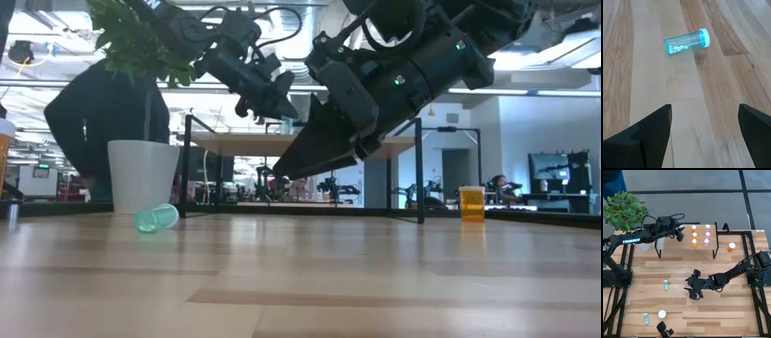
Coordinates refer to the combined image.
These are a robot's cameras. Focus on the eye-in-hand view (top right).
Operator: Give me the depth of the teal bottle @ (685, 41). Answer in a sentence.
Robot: The range from the camera to the teal bottle @ (685, 41) is 21.8 centimetres.
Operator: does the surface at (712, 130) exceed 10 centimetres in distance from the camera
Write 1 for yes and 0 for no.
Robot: 1
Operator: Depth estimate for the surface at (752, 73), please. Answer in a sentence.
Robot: The surface at (752, 73) sits 20.2 centimetres from the camera.
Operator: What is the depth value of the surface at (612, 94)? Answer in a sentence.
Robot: The surface at (612, 94) has a depth from the camera of 18.7 centimetres.
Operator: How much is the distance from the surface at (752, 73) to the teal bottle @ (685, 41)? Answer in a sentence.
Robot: Measured point to point, the surface at (752, 73) and the teal bottle @ (685, 41) are 10.3 centimetres apart.
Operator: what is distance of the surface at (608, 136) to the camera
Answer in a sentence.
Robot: The surface at (608, 136) sits 15.9 centimetres from the camera.
